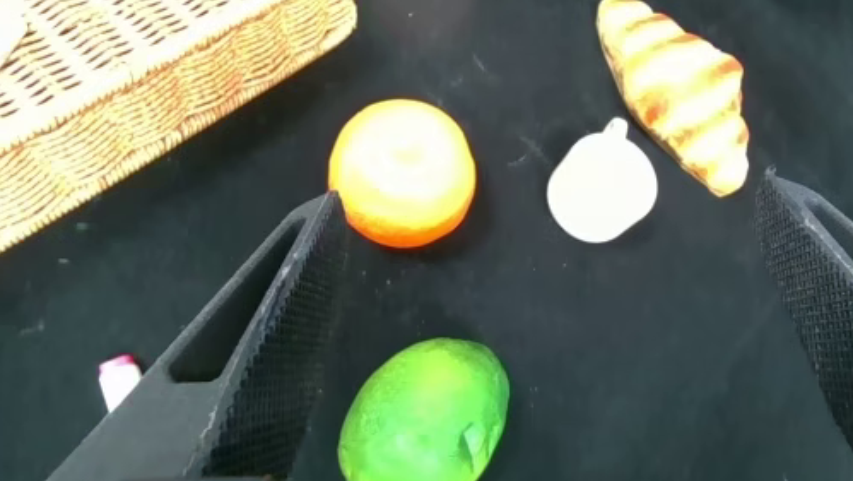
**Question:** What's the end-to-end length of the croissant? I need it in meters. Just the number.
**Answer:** 0.140

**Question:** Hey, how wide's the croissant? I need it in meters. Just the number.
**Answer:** 0.067

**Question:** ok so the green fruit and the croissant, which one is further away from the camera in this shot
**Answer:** croissant

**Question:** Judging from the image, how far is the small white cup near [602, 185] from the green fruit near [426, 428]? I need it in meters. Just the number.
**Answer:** 0.157

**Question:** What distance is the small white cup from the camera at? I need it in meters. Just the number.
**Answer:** 0.302

